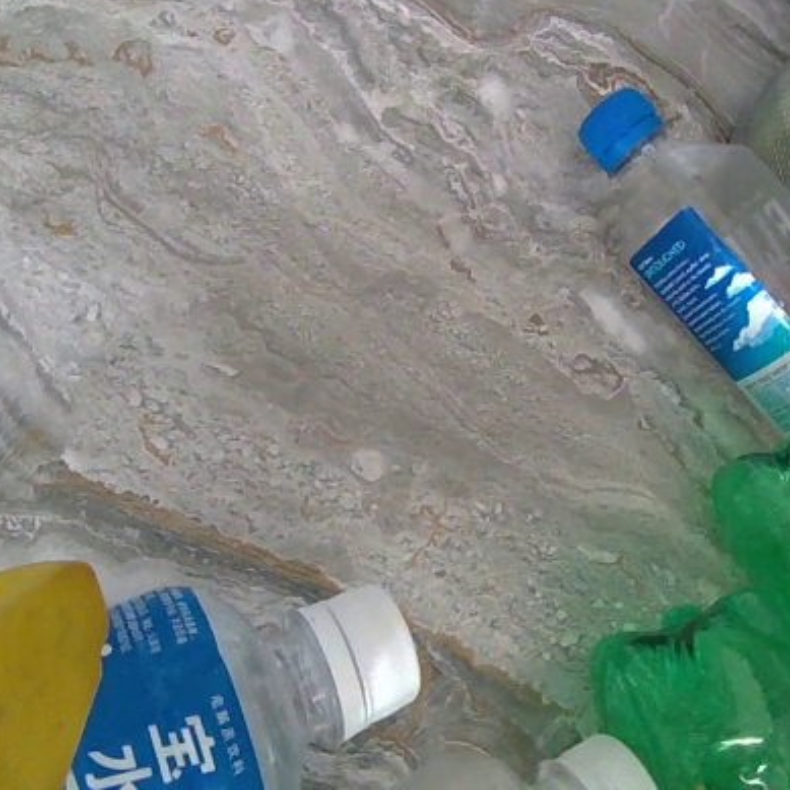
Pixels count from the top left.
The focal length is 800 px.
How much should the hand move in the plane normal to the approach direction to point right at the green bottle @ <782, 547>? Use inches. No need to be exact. You'd move 4 in to the right and 4 in down.
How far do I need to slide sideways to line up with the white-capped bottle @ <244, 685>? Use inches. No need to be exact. About 2 in to the left, I think.
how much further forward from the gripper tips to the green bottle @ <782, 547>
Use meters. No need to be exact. 0.12 m ahead.
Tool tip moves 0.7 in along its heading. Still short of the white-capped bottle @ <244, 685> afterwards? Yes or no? Yes.
